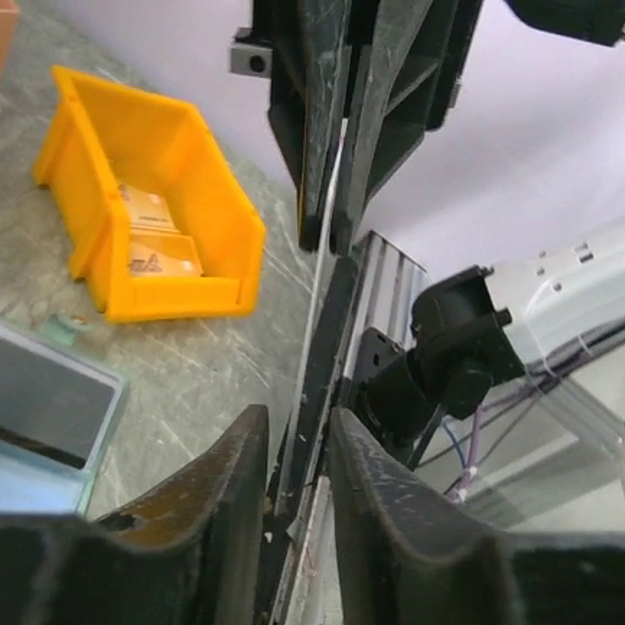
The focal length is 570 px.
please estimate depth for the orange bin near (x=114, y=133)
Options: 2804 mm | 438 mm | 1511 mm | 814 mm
438 mm
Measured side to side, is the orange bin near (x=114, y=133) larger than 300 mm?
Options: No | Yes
No
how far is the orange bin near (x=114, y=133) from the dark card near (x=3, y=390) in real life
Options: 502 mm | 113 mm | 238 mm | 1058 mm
238 mm
